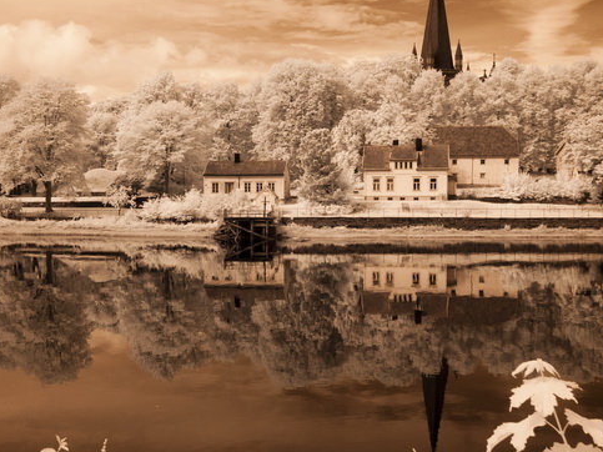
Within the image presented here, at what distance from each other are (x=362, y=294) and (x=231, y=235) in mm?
21471

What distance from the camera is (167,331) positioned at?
2242 centimetres

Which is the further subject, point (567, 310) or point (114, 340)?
point (567, 310)

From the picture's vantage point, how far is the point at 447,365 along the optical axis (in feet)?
61.6

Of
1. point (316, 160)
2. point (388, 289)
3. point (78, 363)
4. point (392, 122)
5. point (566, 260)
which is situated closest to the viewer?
point (78, 363)

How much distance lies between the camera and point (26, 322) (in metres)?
23.1

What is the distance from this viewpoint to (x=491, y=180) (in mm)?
65177

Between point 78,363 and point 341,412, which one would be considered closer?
point 341,412

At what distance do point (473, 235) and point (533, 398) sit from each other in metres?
47.0

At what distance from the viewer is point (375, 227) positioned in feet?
165

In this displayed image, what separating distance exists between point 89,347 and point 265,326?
641 centimetres

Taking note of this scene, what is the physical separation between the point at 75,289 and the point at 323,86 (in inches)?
1806

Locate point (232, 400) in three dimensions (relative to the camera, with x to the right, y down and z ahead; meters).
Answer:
(-1.72, 4.33, 15.70)

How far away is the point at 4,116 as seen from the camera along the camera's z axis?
189 ft

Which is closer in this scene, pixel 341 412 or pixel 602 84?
pixel 341 412

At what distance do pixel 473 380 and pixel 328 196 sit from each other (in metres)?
36.7

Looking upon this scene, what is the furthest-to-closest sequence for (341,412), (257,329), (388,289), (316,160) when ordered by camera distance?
1. (316,160)
2. (388,289)
3. (257,329)
4. (341,412)

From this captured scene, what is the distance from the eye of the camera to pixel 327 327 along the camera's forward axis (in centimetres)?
2316

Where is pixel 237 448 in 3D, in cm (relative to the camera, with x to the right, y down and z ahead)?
(-131, 454, 1287)

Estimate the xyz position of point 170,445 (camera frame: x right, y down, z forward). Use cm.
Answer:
(-272, 454, 1298)

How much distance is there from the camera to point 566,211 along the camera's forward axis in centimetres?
5347

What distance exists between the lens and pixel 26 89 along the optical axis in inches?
2258

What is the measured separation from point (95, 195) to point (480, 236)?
143ft
